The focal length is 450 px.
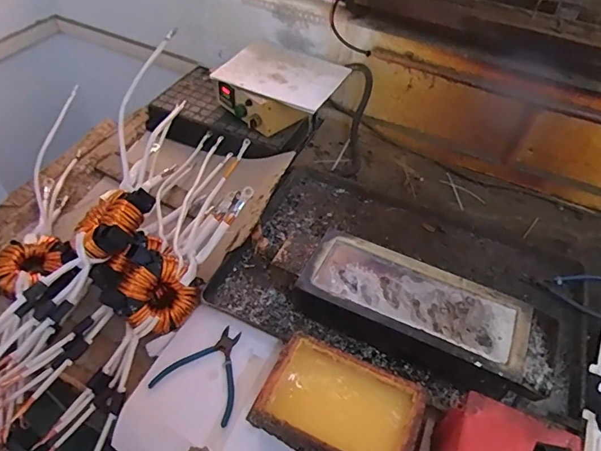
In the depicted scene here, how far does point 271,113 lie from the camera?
0.976 meters

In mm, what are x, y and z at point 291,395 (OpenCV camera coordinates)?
(-12, 228, 595)

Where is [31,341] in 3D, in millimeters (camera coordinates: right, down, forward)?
(-385, 167, 644)

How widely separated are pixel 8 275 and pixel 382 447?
646 millimetres

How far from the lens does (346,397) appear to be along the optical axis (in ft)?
2.002

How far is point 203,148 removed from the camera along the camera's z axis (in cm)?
99.9

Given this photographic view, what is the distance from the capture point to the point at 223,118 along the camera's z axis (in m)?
1.042

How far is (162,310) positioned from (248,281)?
157 millimetres

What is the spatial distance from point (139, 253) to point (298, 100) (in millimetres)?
477

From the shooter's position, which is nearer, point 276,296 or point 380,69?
point 276,296

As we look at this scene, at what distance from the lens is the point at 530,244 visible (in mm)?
885

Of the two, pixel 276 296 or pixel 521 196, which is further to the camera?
pixel 521 196

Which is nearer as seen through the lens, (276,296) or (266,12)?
(276,296)

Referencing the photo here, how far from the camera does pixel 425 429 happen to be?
0.618 m

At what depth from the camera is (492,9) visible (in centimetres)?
86.1

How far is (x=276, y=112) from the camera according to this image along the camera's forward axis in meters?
0.977

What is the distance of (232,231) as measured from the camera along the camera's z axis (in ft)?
2.697

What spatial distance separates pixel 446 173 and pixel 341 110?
1.001 feet

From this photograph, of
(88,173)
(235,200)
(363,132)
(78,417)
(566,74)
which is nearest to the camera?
(78,417)

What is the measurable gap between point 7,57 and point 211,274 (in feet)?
3.312

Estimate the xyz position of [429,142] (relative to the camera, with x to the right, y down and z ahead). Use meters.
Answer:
(0.315, -0.202, 1.098)

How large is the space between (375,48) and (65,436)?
0.924 metres

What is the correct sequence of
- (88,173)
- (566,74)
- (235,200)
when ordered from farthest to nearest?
(88,173) > (566,74) > (235,200)
